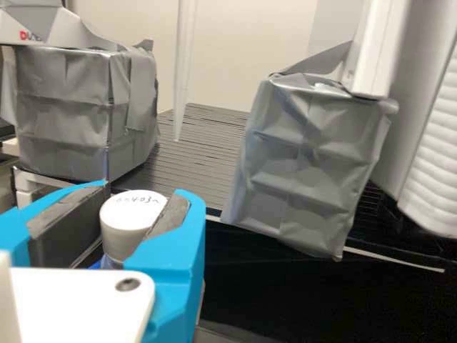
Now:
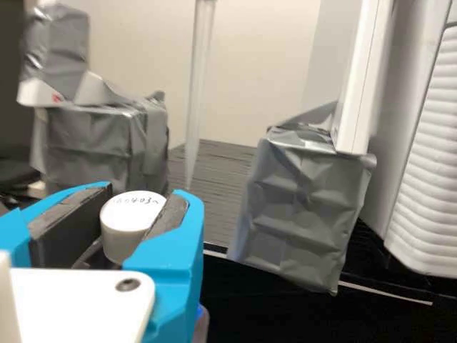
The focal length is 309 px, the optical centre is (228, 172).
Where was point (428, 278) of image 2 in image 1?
[440, 243]
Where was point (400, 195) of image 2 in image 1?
[421, 148]
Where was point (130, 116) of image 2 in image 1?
[109, 56]
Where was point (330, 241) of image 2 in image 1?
[338, 201]
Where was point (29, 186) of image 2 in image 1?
[3, 142]
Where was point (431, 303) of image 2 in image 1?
[443, 270]
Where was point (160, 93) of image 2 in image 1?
[148, 42]
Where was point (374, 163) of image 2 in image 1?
[395, 108]
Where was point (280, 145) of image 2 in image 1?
[284, 88]
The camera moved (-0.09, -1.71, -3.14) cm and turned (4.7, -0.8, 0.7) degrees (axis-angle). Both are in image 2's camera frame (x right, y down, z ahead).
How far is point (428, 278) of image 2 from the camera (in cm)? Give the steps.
Match in image 1: (440, 243)
Lens distortion: small
Without the rotation = (440, 243) rotated by (-4.7, 0.8, -0.7) degrees = (452, 268)
Disparity in x = 452 - 428 = 24 px
Pixels from centre = 452 - 228 = 224 px
Depth = (focal length × move right - pixels from centre × move ahead) / disparity = (309 × (-0.09) - 224 × (-3.14)) / 24 = (-27.81 - (-703.36)) / 24 = 675.55 / 24 = 28.1 cm
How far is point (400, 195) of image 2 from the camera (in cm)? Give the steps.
Match in image 1: (421, 148)
Lens distortion: small
Without the rotation = (421, 148) rotated by (-4.7, 0.8, -0.7) degrees = (426, 171)
Disparity in x = 426 - 400 = 26 px
Pixels from centre = 426 - 228 = 198 px
Depth = (focal length × move right - pixels from centre × move ahead) / disparity = (309 × (-0.09) - 198 × (-3.14)) / 26 = (-27.81 - (-621.72)) / 26 = 593.91 / 26 = 22.8 cm
